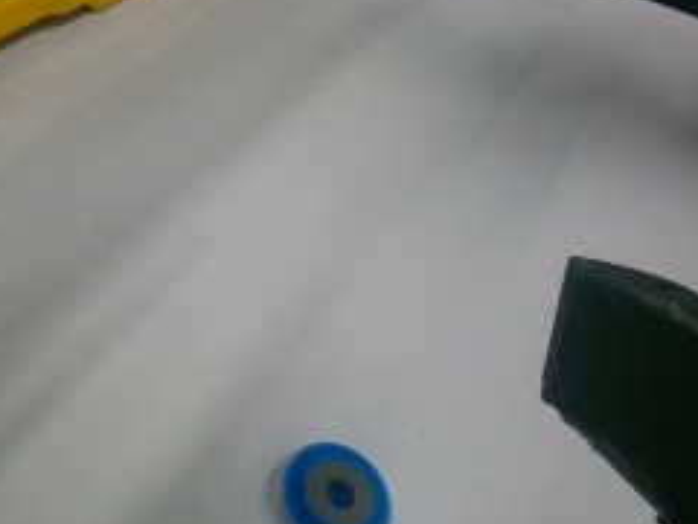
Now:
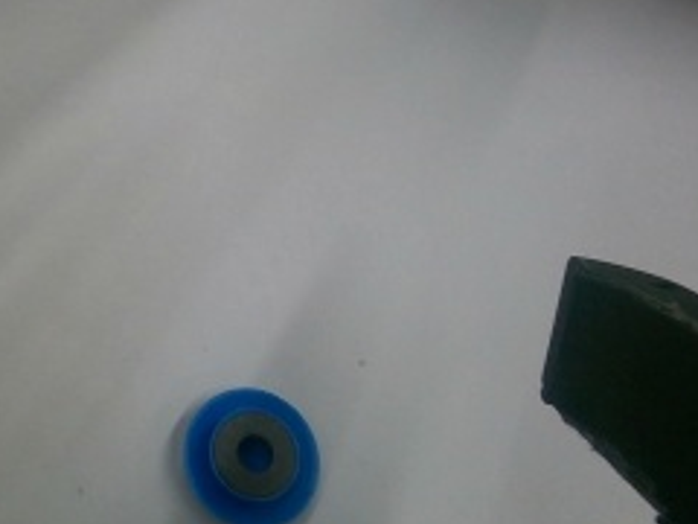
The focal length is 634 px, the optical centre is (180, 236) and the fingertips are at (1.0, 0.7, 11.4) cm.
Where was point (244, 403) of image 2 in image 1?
[329, 453]
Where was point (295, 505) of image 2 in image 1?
out of view
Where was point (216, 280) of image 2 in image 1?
[302, 356]
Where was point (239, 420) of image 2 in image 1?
[326, 467]
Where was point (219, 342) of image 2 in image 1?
[305, 405]
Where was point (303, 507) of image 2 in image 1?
out of view
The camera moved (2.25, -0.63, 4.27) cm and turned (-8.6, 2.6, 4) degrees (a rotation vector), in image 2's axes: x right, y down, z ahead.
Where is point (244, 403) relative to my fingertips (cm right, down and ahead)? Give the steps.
Same point in image 1: (329, 453)
Lens distortion: small
With the camera's turn undone = (329, 453) rotated by (8.6, -2.6, -4) degrees = (305, 340)
Parallax in y = 340 - 403 = -63 px
Pixels from centre = 340 - 236 = 104 px
Depth = (focal length * move down - pixels from centre * move ahead) / parallax = (634 * (-0.63) - 104 * 4.27) / (-63) = (-399.42 - 444.08) / (-63) = -843.5 / (-63) = 13.4 cm
Right of the camera = (x - centre x) * depth / focal length = (244 - 180) * 13.4 / 634 = 1.4 cm
Down from the camera = (y - centre y) * depth / focal length = (403 - 236) * 13.4 / 634 = 3.5 cm
From the fingertips = (right, down, depth) - fingertips = (1.4, 3.5, 13.4) - (1.0, 0.7, 11.4) = (0.4, 2.8, 2.0) cm
Between the fingers? no
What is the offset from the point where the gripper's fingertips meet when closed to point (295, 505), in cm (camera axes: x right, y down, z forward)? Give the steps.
Same point in image 1: out of view, so can't triangulate
Estimated depth ~ 13.0 cm
Right of the camera = (x - centre x) * depth / focal length = (295 - 180) * 13.0 / 634 = 2.4 cm
Down from the camera = (y - centre y) * depth / focal length = (505 - 236) * 13.0 / 634 = 5.5 cm
From the fingertips = (right, down, depth) - fingertips = (2.4, 5.5, 13.0) - (1.0, 0.7, 11.4) = (1.4, 4.8, 1.6) cm
Between the fingers? no
